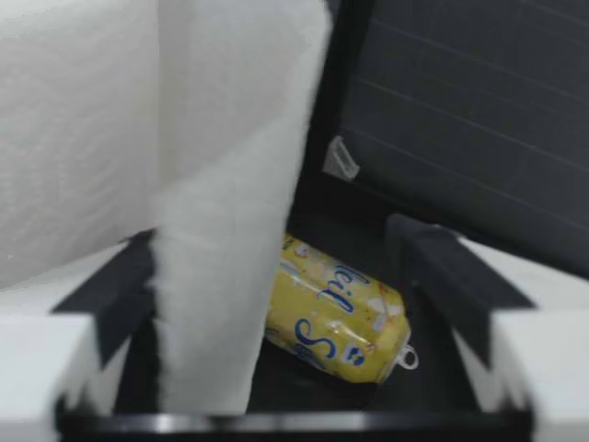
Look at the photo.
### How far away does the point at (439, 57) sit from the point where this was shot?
44.2 centimeters

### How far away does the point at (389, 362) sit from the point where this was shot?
36.1 centimeters

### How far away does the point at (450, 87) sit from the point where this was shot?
45.2 centimeters

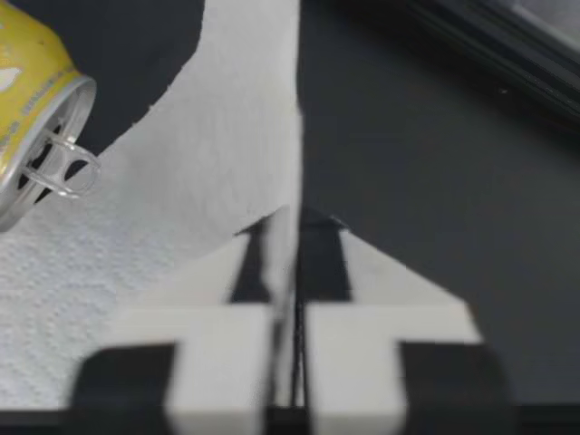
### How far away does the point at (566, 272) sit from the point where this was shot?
27.2 centimeters

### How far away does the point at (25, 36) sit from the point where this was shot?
15.0 centimeters

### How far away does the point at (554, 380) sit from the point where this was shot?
25.0 centimeters

